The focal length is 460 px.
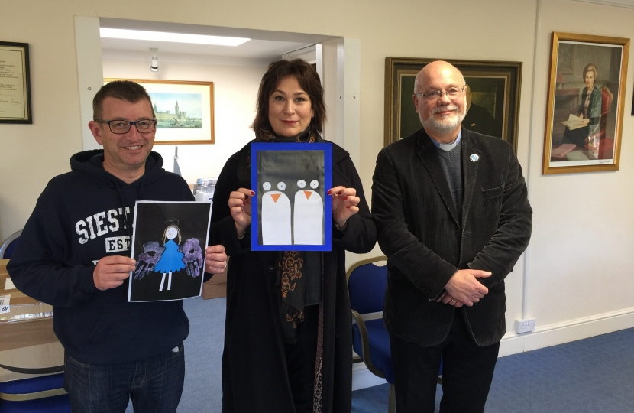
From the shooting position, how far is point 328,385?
157 cm

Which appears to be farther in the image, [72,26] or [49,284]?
[72,26]

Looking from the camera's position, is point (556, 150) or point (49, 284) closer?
point (49, 284)

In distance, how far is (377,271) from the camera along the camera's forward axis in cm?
271

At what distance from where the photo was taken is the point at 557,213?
3467 millimetres

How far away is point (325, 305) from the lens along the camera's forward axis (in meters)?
1.54

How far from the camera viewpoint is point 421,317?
1727mm

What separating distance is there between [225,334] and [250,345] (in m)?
0.14

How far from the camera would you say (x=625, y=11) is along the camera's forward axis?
136 inches

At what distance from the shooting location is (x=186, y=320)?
5.07 ft

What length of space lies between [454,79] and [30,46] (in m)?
1.89

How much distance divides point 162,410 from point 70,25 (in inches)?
70.0

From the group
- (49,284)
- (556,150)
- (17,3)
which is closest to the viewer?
(49,284)

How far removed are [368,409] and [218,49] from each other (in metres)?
4.75

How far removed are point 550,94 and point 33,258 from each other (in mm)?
3256

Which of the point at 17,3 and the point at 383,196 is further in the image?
the point at 17,3

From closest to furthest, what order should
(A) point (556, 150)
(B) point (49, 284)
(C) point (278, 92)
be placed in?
(B) point (49, 284)
(C) point (278, 92)
(A) point (556, 150)

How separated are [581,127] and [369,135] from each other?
1734 millimetres

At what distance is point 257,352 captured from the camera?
5.17ft

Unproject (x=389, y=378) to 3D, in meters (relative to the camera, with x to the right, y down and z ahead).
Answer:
(0.36, 0.85, 2.29)

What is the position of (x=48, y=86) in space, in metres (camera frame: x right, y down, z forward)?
(-1.27, -0.56, 2.18)

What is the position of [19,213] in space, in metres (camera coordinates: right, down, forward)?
(-1.43, 0.03, 2.22)

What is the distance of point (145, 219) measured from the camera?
51.9 inches
